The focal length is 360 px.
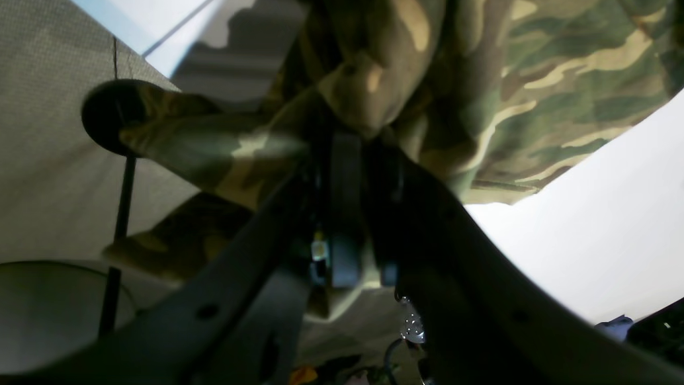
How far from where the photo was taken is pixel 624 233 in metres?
0.479

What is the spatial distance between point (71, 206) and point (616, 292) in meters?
1.321

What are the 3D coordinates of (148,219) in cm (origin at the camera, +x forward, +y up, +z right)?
(109.9, -8.0, -56.6)

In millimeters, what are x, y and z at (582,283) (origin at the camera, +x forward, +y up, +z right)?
(597, -155, 410)

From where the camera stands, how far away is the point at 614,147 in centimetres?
30.4

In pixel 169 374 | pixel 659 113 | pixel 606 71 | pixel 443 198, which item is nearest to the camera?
pixel 169 374

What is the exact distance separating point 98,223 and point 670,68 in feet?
4.056

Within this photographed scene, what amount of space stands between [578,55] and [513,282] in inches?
6.93

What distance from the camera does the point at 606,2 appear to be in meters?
0.163

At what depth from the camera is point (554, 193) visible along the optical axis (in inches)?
12.88

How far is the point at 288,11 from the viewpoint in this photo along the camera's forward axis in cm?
14.4

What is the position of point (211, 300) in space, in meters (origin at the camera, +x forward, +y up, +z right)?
(0.062, -0.018, -0.022)

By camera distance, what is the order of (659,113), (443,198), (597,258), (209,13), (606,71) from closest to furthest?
(443,198)
(209,13)
(606,71)
(659,113)
(597,258)

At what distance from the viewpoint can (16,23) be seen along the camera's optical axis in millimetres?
673

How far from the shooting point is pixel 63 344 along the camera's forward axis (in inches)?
39.92

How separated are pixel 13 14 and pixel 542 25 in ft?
2.875

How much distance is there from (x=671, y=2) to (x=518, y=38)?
0.092m

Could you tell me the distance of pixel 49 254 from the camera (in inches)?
42.55

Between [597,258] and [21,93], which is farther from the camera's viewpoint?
[21,93]

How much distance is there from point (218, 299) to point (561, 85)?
20.8 centimetres

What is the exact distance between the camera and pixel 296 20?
0.482ft

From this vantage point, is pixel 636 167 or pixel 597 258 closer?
pixel 636 167
